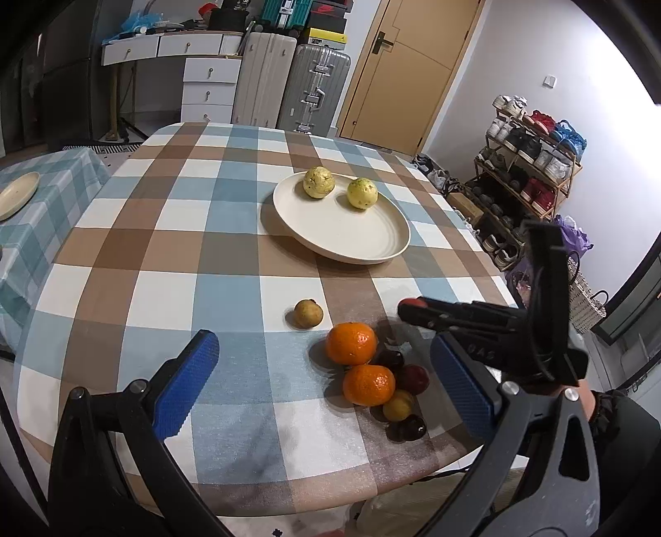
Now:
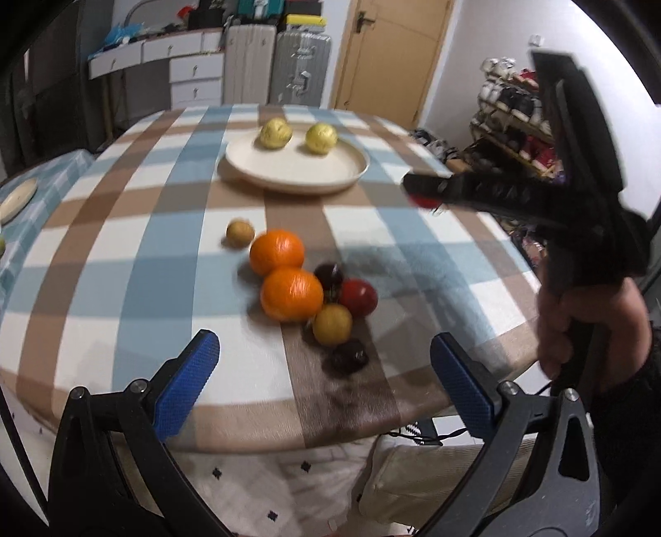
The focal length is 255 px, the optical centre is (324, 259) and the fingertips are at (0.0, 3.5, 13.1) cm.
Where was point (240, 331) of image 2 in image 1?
[319, 413]
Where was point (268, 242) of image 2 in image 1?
[349, 337]
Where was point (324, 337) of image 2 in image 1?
[394, 417]
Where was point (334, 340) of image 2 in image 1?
[400, 418]
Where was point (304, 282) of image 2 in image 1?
[386, 379]
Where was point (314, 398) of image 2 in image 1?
[383, 460]
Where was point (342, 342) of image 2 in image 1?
[405, 418]
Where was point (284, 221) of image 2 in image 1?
[339, 295]
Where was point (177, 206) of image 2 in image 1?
[225, 266]
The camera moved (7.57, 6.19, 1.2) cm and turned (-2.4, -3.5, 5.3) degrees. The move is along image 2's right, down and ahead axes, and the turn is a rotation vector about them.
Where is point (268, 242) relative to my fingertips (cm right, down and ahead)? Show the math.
Same point in image 1: (349, 337)
Lens distortion: small
With the camera's turn undone = (349, 337) rotated by (2.4, 3.5, -5.3) degrees = (371, 323)
Shift in x = 371 − 268 = 103 px
Pixels from centre = 371 − 324 = 47 px
Depth = (focal length × move right − pixels from centre × move ahead) ÷ shift = (255 × 7.57 − 47 × 1.2) ÷ 103 = (1930.35 − 56.4) ÷ 103 = 1873.95 ÷ 103 = 18.2 cm
Right of the camera = (x − centre x) × depth ÷ focal length = (268 − 324) × 18.2 ÷ 255 = -4.0 cm
Down from the camera = (y − centre y) × depth ÷ focal length = (242 − 259) × 18.2 ÷ 255 = -1.2 cm
From the fingertips = (right, down, depth) − fingertips = (-4.0, -1.2, 18.2) − (0.0, 3.5, 13.1) = (-4.0, -4.7, 5.1) cm
If I closed now, would that point be between the fingertips? no
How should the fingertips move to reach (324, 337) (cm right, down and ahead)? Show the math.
Same point in image 1: (394, 417)
Lens distortion: too large to triangulate
Depth ≈ 15.6 cm
Right of the camera = (x − centre x) × depth ÷ focal length = (324 − 324) × 15.6 ÷ 255 = 0.0 cm
Down from the camera = (y − centre y) × depth ÷ focal length = (337 − 259) × 15.6 ÷ 255 = 4.8 cm
From the fingertips = (right, down, depth) − fingertips = (0.0, 4.8, 15.6) − (0.0, 3.5, 13.1) = (0.0, 1.3, 2.5) cm
If I closed now, would that point be between the fingertips? no
